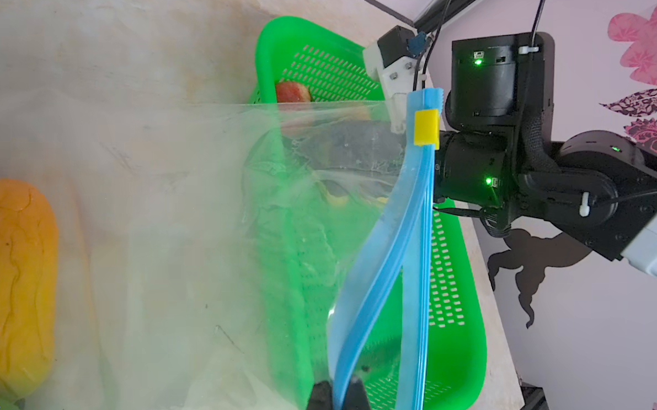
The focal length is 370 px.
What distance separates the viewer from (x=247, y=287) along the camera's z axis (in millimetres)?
355

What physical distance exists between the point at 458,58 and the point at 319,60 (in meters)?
0.178

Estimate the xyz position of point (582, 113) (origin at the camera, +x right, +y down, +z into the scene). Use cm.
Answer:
(43.3, -14.7, 61.9)

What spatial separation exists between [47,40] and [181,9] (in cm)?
13.7

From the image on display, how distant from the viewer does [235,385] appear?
0.323 metres

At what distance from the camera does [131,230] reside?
0.301 meters

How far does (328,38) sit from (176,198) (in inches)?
8.53

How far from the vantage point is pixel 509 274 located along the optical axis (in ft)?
2.345

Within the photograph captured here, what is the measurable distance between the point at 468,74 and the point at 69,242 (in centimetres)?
31.4

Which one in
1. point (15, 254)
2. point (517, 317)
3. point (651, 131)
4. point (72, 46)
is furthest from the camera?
point (517, 317)

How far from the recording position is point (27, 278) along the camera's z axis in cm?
22.2

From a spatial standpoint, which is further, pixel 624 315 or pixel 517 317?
pixel 517 317

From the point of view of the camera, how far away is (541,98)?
25.2 cm

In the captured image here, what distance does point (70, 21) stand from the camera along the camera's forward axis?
31.3 centimetres

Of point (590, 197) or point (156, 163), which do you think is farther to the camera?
point (156, 163)

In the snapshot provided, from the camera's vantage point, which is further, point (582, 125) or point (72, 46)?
point (582, 125)

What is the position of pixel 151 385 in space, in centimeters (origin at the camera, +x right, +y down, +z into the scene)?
(-13.2, 12.6, 28.2)

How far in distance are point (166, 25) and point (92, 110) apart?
0.125m

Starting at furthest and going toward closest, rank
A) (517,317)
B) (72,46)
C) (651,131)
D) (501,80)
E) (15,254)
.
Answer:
1. (517,317)
2. (651,131)
3. (72,46)
4. (501,80)
5. (15,254)

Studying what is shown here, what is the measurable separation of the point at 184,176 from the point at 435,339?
33.2 centimetres

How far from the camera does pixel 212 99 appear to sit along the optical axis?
0.387 meters

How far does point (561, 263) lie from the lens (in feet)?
2.136

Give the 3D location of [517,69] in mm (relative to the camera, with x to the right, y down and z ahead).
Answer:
(133, -90, 255)
